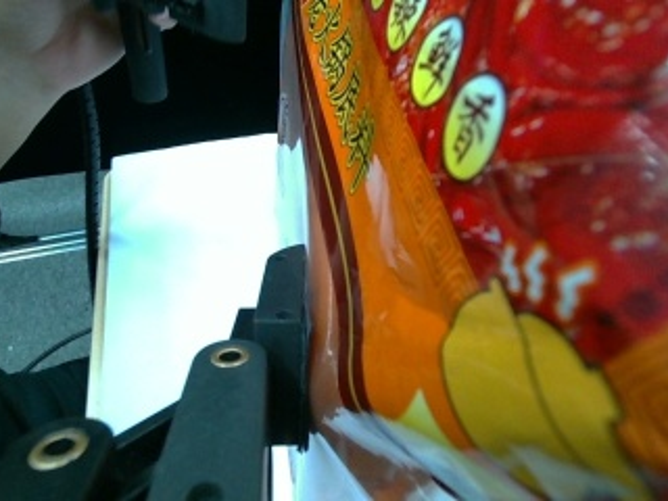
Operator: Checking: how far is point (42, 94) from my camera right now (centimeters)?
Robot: Approximately 31.6 centimeters
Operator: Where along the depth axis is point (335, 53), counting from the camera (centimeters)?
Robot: Approximately 8.3 centimeters
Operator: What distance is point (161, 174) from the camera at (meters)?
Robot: Approximately 0.484 meters
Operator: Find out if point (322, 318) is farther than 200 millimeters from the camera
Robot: Nope
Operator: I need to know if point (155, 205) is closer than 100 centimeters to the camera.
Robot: Yep
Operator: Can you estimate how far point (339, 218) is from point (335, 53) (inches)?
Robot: Approximately 1.2 inches
